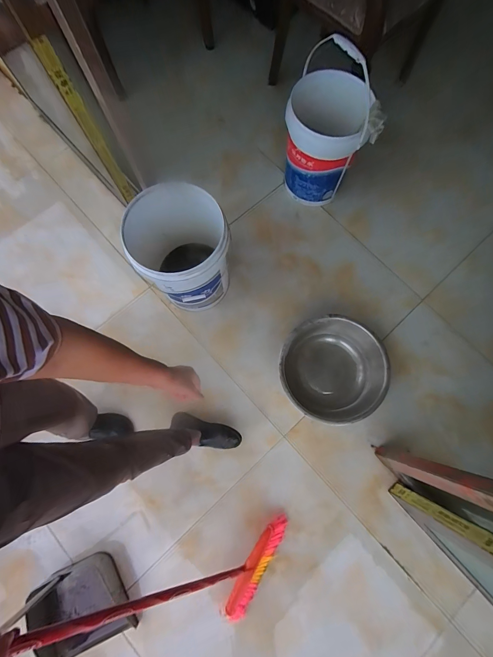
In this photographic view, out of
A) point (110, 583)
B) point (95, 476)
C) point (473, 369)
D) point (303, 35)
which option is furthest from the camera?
point (303, 35)

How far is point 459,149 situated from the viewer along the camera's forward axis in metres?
1.324

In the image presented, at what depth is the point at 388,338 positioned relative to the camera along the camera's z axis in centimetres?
115.5

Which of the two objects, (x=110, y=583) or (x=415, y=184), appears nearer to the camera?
(x=110, y=583)

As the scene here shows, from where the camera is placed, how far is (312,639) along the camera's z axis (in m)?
0.937

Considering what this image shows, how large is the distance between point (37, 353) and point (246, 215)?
115.9cm

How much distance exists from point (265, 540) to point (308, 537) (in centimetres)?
15.9

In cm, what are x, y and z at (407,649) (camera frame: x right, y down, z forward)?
(50.3, 100.2, 84.4)

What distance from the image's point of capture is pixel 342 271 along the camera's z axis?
1.269 meters

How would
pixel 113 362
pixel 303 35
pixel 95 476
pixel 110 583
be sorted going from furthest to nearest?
1. pixel 303 35
2. pixel 110 583
3. pixel 95 476
4. pixel 113 362

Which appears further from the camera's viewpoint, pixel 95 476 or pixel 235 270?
pixel 235 270

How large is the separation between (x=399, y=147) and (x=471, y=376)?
3.440 feet

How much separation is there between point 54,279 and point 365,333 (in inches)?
47.30

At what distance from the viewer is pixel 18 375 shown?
0.286m

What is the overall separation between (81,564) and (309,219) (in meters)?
1.556

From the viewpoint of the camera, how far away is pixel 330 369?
109.7cm

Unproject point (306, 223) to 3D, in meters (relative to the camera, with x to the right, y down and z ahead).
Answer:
(0.272, -0.465, 1.330)

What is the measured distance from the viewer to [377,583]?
0.971 m

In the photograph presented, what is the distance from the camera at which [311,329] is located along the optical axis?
3.477 feet

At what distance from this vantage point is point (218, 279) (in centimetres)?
100.8

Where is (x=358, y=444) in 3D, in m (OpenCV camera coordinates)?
(0.414, 0.430, 1.042)

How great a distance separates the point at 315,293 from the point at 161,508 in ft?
3.236
